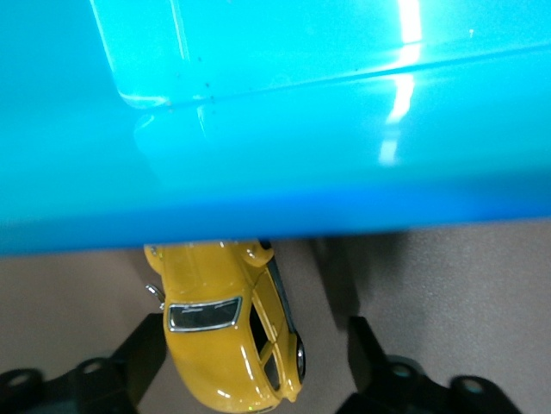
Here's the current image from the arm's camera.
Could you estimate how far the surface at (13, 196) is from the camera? 10.1 centimeters.
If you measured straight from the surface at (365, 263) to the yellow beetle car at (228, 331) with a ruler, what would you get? 6.2 centimeters.
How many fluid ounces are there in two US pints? Two US pints contain 32 US fluid ounces.
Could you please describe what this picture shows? A yellow toy car sits on a grey surface between two black gripper fingers, partly covered by a large glossy blue object in the foreground.
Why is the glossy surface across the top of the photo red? It is blue, not red.
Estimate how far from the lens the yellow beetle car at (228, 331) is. 12.1 centimeters.
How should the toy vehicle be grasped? Gently, by the sides of its body.
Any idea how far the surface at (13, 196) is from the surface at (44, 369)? 15.2 centimeters.
